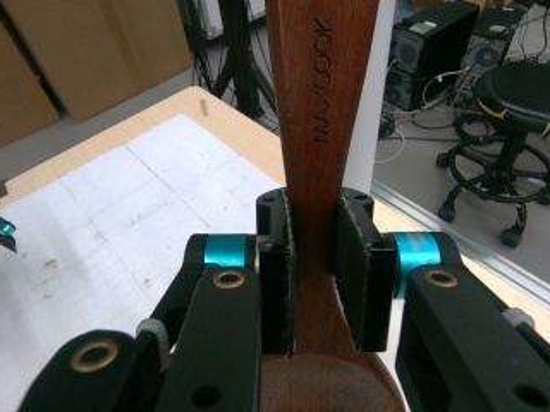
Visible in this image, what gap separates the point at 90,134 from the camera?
1.743m

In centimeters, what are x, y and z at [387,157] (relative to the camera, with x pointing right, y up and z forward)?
(45.5, 19.9, 151.2)

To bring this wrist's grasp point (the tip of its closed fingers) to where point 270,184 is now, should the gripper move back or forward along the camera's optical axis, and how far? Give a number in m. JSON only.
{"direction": "forward", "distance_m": 0.480}

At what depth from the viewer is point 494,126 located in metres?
1.566

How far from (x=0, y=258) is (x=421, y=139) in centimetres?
147.6

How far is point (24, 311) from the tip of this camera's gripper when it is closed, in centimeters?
51.8

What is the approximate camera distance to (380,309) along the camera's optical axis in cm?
7.7

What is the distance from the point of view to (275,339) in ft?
0.261

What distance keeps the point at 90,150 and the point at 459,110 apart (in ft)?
4.978

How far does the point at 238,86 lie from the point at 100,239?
116.0cm

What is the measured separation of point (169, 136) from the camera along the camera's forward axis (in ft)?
2.284

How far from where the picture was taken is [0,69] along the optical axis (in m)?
1.557

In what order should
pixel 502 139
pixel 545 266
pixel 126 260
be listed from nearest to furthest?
pixel 126 260 → pixel 545 266 → pixel 502 139

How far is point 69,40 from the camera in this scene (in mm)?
1599

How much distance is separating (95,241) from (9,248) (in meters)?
0.136

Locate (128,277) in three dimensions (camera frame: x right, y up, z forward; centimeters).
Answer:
(-19.8, -9.6, 50.3)

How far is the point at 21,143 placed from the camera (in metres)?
1.731

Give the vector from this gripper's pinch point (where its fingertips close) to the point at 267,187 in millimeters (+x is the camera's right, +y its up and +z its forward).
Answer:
(-20, 35, 476)

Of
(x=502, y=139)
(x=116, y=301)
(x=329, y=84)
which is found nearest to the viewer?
(x=329, y=84)

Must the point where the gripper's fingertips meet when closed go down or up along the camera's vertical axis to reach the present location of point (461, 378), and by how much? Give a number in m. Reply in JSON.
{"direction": "down", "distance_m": 0.017}

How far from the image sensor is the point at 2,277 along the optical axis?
20.56 inches

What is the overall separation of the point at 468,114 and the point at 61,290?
5.241ft

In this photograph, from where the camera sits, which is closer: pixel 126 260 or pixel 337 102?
pixel 337 102

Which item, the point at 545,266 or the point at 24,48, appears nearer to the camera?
the point at 545,266

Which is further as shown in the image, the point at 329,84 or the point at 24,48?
the point at 24,48

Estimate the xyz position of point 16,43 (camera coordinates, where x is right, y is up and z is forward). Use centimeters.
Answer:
(-110.5, 69.5, 157.6)

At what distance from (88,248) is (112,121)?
1.448m
